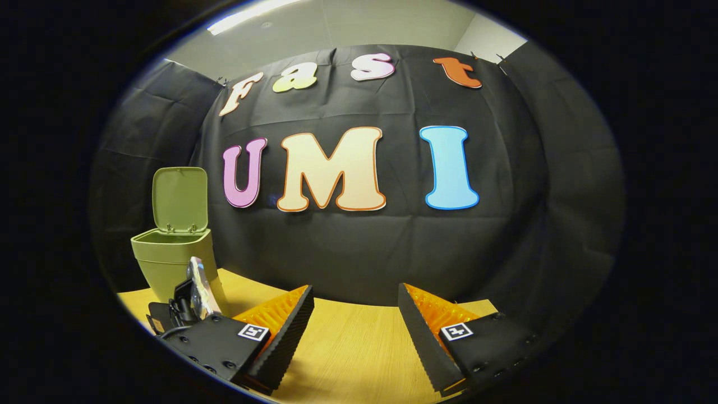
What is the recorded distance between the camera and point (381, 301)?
1.805ft

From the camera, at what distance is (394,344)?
0.32 m

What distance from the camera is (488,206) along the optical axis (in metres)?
0.46

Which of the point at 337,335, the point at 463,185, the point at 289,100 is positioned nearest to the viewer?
the point at 337,335

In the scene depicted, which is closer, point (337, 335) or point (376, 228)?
point (337, 335)

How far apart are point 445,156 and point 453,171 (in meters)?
0.06

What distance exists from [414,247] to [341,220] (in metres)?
0.23

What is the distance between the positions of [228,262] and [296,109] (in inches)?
31.09

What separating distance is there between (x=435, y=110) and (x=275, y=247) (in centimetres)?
77.2

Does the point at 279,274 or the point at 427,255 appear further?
the point at 279,274

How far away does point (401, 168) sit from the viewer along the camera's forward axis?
0.50 meters

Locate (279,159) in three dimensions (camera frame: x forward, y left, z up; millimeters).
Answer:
(577, 268, 246)

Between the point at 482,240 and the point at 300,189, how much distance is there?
59.9 cm

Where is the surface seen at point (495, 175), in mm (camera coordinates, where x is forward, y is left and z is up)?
(445, -442, 163)

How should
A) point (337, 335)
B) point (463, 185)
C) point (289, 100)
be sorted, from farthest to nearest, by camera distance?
point (289, 100)
point (463, 185)
point (337, 335)

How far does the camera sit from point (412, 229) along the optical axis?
50.6cm

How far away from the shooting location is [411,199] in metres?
0.50

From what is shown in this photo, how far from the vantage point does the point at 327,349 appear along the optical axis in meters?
0.30

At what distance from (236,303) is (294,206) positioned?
1.358 feet

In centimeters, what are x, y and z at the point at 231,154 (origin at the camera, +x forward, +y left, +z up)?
(62.9, 54.3, 33.0)

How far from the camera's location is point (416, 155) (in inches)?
19.27

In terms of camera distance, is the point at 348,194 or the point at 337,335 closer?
the point at 337,335

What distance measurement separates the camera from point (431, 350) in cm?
6.1
